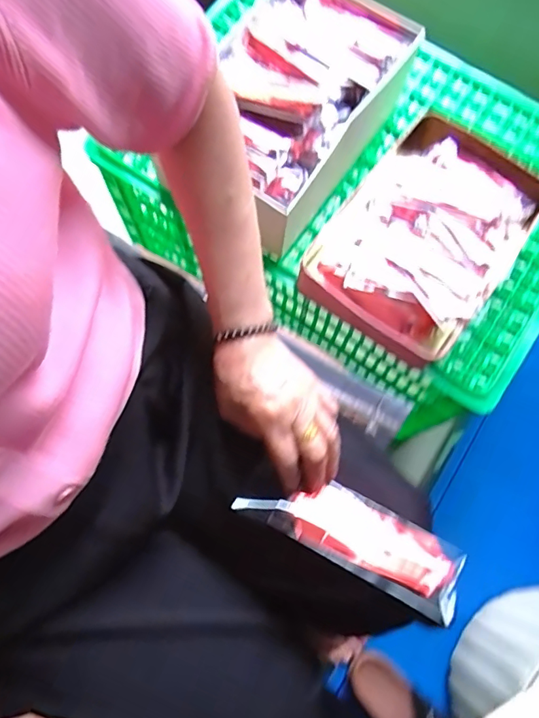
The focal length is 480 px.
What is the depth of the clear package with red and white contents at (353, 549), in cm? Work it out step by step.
Opposite edges: (248, 498), (444, 628)
True span ~ 18.9 cm
Apparent span = sqrt((444 - 248)**2 + (628 - 498)**2) = 235 px
Depth = focal length * true span / apparent span = 480 * 18.9 / 235 = 38.6 cm
